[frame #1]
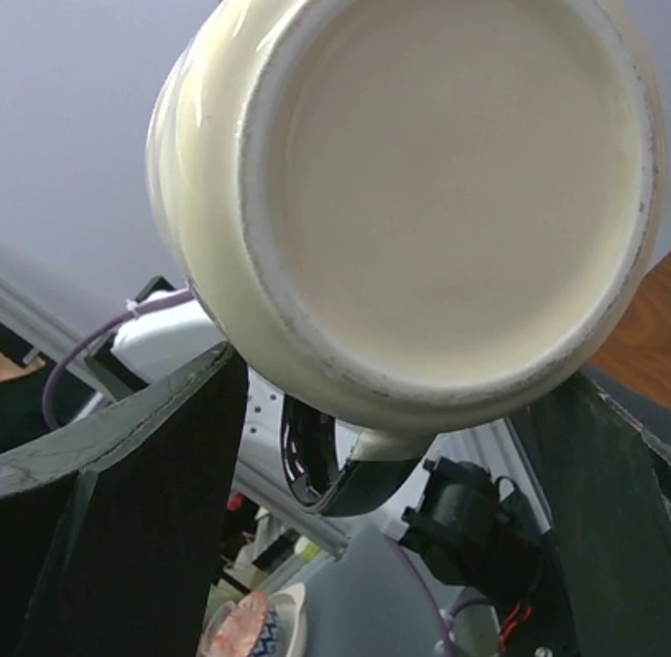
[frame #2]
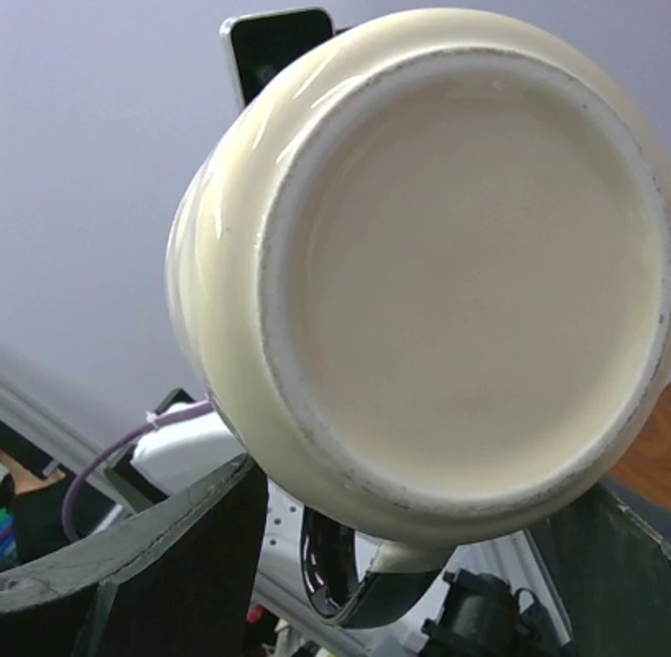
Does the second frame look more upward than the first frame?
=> Yes
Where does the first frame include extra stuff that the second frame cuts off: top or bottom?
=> Bottom
